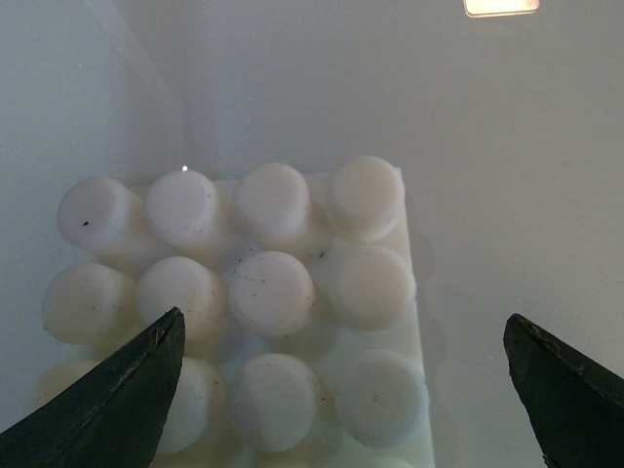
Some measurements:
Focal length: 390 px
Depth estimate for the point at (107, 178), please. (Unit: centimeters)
13.6 cm
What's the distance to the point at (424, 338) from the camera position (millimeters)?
137 mm
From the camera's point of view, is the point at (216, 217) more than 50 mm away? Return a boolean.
true
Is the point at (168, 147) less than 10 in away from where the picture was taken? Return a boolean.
true
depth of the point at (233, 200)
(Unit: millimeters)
130 mm
